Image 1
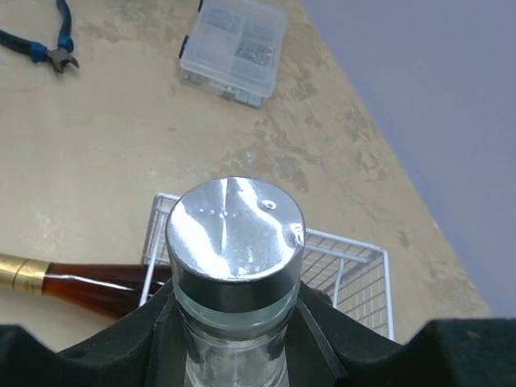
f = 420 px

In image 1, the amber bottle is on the left.
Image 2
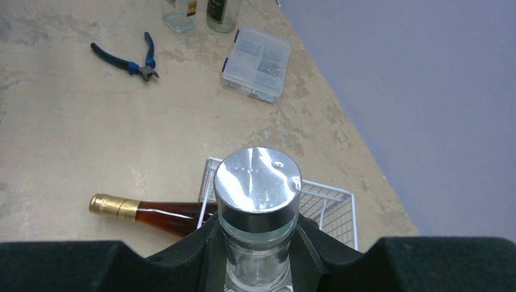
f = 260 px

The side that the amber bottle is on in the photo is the left.
